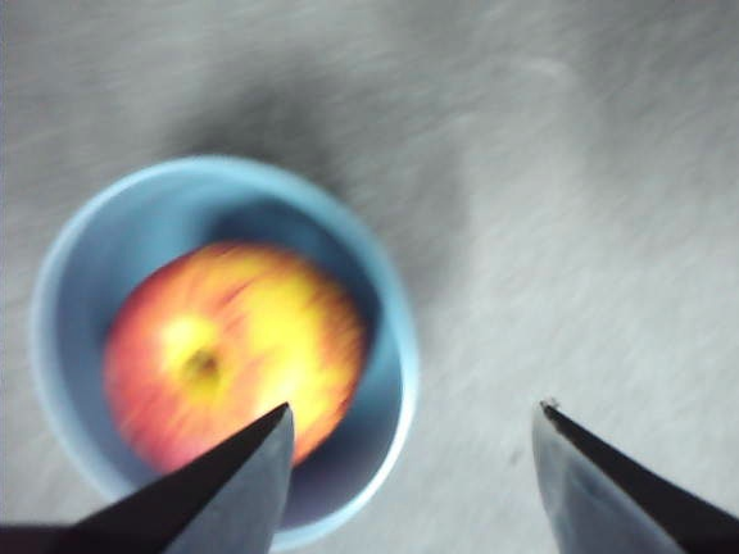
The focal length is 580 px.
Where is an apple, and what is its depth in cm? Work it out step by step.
Position in the image: (229, 349)
Edge pixels: (104, 363), (364, 346)
Size in pixels = √((364 - 104)² + (363 - 346)²) = 261 px
Real size ≈ 8.1 cm
Depth = focal length × real size / size in pixels = 580 × 8.1 / 261 = 18.0 cm
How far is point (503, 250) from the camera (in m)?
0.214
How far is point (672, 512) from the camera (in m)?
0.086
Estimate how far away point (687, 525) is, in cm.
8.2
